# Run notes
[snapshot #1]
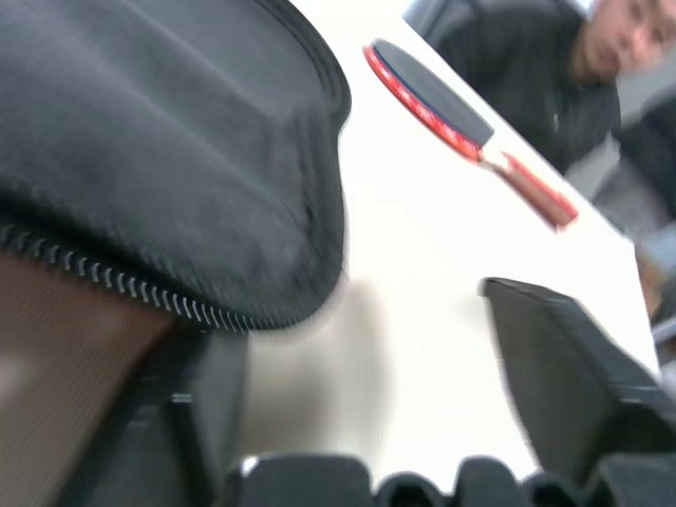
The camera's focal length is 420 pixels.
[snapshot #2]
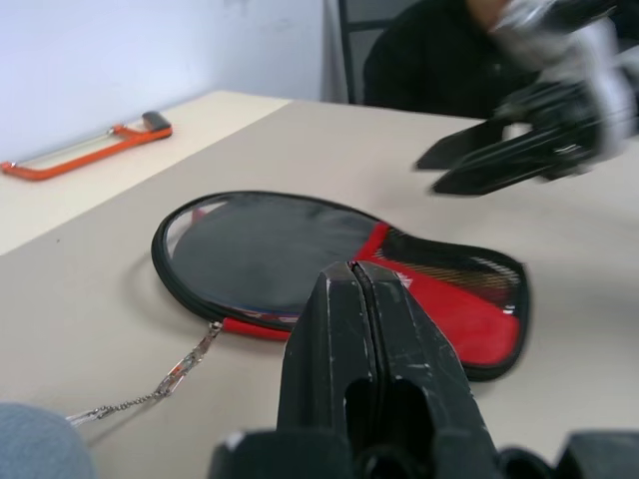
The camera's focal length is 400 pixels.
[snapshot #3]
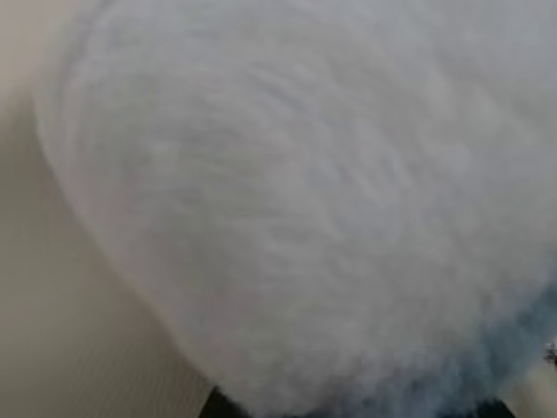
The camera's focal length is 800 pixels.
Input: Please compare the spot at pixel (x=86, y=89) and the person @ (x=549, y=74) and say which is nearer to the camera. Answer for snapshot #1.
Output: The spot at pixel (x=86, y=89).
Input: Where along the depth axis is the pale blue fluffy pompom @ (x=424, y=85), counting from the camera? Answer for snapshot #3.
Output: About 2.5 inches.
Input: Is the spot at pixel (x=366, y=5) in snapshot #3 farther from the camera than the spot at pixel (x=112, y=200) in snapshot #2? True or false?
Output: False.
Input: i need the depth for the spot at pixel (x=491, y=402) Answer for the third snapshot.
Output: About 2.6 inches.
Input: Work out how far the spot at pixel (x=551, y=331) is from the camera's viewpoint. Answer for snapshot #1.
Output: About 2.9 inches.
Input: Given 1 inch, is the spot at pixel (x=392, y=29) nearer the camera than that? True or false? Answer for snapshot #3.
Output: False.
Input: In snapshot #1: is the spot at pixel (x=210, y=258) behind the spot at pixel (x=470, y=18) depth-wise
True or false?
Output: False.
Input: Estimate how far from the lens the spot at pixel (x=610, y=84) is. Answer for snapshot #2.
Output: About 8.6 inches.
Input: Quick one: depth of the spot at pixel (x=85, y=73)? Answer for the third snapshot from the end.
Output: About 4.3 inches.
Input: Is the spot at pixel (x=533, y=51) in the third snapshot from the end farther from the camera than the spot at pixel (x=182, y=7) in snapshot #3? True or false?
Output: True.
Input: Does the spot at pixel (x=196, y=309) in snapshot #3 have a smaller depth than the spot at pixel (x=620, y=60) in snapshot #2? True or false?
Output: True.
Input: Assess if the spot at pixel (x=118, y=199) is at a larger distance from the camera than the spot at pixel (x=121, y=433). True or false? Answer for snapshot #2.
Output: True.
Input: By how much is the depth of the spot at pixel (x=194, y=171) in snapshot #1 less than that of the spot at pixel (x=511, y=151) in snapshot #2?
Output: 4.5 inches.
